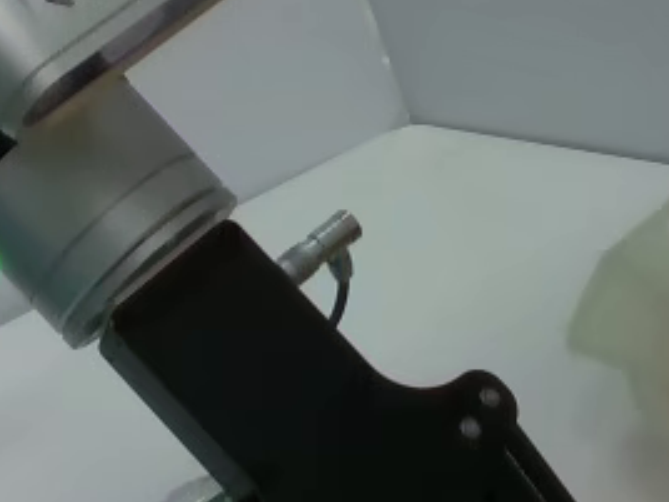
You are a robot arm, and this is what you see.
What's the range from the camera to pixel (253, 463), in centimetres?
34.7 centimetres.
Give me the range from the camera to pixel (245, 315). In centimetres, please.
35.6 centimetres.
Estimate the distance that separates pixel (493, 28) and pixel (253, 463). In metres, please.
0.554 metres.
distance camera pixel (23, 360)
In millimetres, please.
838 millimetres.
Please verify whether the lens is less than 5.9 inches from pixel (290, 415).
No.
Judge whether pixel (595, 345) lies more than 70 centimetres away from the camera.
No.
